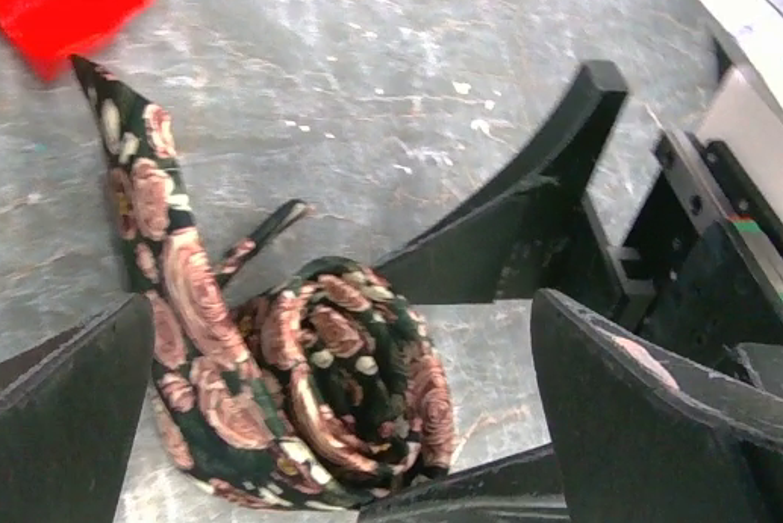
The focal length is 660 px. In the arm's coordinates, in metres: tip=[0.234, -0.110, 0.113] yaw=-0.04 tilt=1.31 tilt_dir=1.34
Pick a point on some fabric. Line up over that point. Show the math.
Fabric: pixel (303, 408)
Where the gripper would land: (254, 340)
Error right in the image ~ 0.018 m
Error up in the image ~ -0.016 m
Image right, in the arm's axes = (cos(yaw), sin(yaw)) = (cos(-0.04), sin(-0.04)) = (0.999, -0.040)
Image up, in the arm's axes = (-sin(yaw), cos(yaw)) = (0.040, 0.999)
Move = error right * image right + error up * image up = 0.018 * (0.999, -0.040) + (-0.016) * (0.040, 0.999) = (0.017, -0.017) m
Goal = tip + move = (0.234, -0.110) + (0.017, -0.017) = (0.251, -0.127) m
Distance to move = sqrt(0.017**2 + (-0.017)**2) = 0.024 m
Lined up before moving (within 0.02 m)? 0.024 >= 0.02, so no
